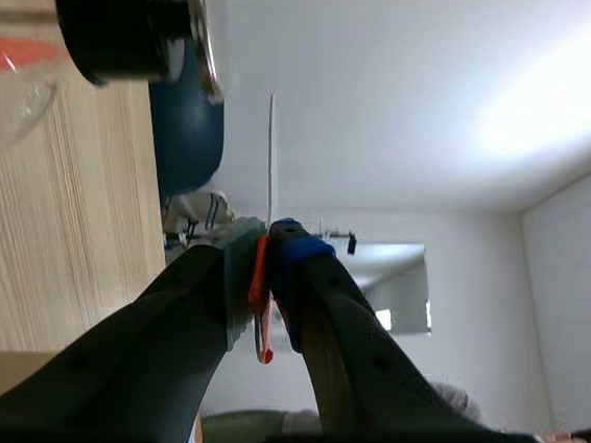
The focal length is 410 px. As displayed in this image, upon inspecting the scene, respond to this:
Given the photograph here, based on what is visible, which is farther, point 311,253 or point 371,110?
point 371,110

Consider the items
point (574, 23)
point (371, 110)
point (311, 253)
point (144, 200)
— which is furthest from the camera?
point (371, 110)

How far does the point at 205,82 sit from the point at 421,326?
8.745ft

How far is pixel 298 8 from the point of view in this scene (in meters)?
1.121

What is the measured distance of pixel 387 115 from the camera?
5.268 ft

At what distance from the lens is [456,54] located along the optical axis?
128.4 centimetres

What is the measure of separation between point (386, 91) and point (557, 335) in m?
1.833

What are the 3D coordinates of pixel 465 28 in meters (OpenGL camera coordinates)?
(0.503, 0.572, -1.187)

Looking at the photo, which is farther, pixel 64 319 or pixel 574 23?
pixel 574 23

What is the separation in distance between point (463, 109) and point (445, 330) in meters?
1.477

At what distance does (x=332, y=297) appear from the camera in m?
0.084

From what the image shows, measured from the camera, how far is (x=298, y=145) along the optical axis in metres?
1.814

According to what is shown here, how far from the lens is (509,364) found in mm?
2433

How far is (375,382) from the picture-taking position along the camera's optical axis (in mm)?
62

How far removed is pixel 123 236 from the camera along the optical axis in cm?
43.3

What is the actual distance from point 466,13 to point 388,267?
6.088 feet

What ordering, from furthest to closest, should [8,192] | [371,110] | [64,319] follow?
[371,110], [64,319], [8,192]

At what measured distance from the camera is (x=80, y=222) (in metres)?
0.343

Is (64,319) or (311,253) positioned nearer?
(311,253)

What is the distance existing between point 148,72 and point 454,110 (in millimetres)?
1637

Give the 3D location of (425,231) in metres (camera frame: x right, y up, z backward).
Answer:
(0.846, -0.065, -2.637)

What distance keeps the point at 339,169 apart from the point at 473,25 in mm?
983

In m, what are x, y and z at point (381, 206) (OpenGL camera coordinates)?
(0.541, 0.095, -2.554)
